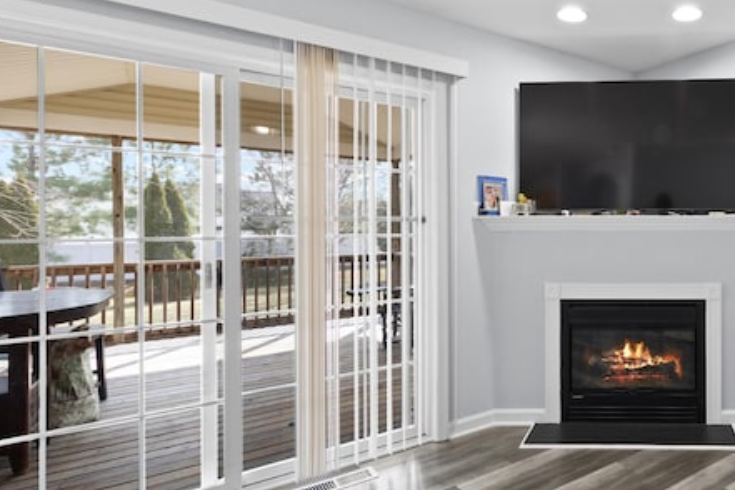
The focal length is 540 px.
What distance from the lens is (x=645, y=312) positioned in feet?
11.0

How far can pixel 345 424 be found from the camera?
9.70 ft

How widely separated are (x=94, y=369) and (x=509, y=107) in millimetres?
2715

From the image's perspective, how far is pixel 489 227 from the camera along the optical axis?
3.34 m

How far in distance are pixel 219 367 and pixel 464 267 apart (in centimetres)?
152

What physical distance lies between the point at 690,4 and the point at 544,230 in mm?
1469

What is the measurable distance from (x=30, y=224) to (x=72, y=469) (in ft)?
3.47

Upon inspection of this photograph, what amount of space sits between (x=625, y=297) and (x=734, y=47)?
5.78 ft

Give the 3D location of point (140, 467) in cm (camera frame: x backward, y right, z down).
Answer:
(-240, -98, 97)

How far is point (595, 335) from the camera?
3410 mm

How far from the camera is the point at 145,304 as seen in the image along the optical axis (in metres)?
2.40

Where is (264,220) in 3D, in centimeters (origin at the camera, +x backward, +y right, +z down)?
(-270, -50, -12)

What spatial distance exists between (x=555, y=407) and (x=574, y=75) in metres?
2.24

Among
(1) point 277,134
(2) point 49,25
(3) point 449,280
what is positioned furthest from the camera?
(3) point 449,280

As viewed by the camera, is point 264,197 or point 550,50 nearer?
point 264,197

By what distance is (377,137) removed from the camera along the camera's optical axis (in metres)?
2.94

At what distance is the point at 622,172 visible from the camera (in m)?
3.33

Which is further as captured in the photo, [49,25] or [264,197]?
[264,197]

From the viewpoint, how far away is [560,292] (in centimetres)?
337

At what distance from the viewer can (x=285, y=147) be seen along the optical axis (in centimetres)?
268

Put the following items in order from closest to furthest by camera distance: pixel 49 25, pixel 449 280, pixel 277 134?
pixel 49 25
pixel 277 134
pixel 449 280

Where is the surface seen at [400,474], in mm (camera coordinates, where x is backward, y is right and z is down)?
(-2741, 176, 1181)

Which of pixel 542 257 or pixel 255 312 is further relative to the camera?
pixel 542 257
